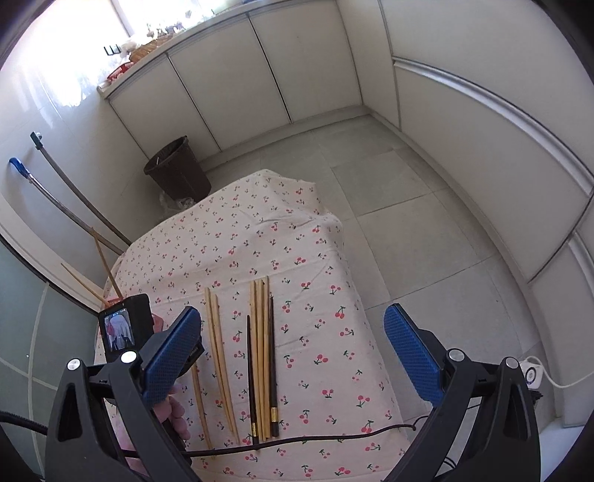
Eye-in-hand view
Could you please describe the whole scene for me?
A wide-angle view shows a kitchen-like room with pale cabinets and a grey tiled floor. A table covered with a patterned cloth holds several long, thin sticks, some light wooden and some black. Two dark gripper fingers with blue pads are in the foreground, and a dark cable runs across the cloth.

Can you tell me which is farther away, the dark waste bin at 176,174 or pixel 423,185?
The dark waste bin at 176,174.

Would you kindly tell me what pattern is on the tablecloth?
Small red cherry-like motifs.

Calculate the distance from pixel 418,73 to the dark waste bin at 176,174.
Around 101.5 centimetres.

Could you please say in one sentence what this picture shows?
The picture shows a gripper with blue-padded fingers above a cloth-covered surface with long, thin sticks on it, in a room with pale cabinets and a tiled floor.

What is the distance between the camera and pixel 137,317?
Around 19.5 centimetres.

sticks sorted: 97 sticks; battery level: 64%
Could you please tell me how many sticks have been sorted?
So far, 97 sticks have been sorted.

